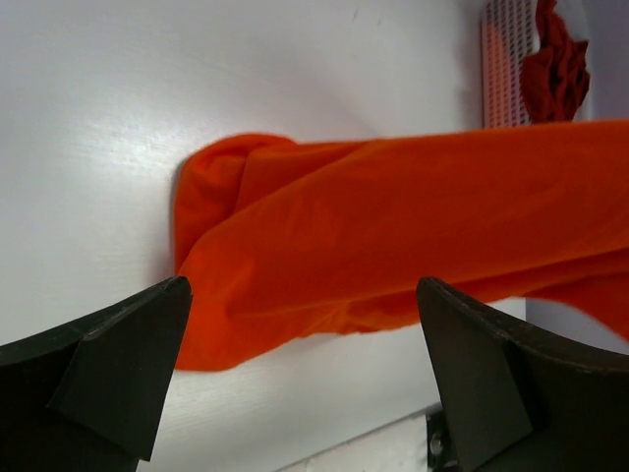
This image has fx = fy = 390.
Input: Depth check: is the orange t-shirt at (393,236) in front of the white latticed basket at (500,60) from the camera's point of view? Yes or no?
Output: Yes
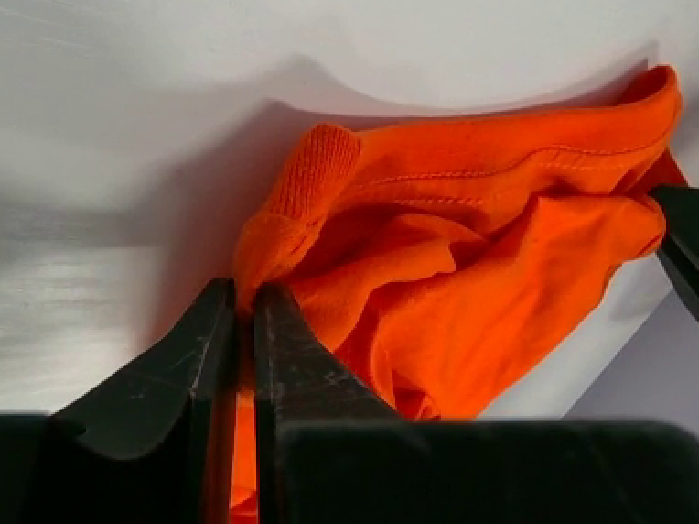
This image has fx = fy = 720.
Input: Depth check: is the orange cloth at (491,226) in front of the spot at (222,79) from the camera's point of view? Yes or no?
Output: No
